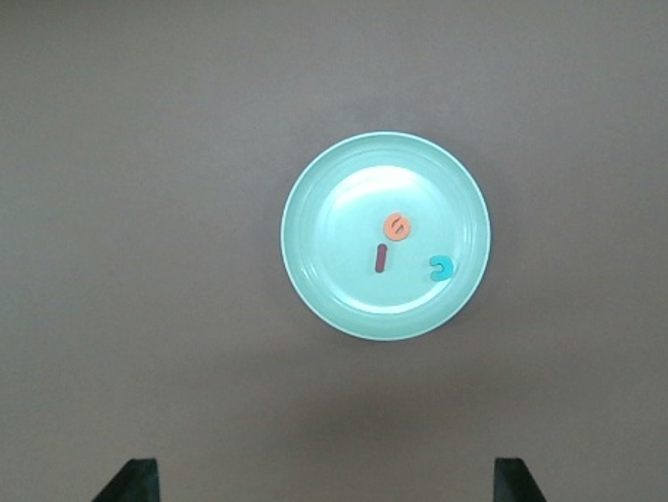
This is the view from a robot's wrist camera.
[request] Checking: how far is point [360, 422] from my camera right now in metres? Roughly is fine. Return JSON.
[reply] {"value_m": 0.57}
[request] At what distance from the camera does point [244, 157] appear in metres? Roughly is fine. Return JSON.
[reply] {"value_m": 0.56}
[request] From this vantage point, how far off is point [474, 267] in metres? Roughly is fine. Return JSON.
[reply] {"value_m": 0.53}
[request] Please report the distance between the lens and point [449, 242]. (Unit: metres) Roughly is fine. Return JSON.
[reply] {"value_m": 0.55}
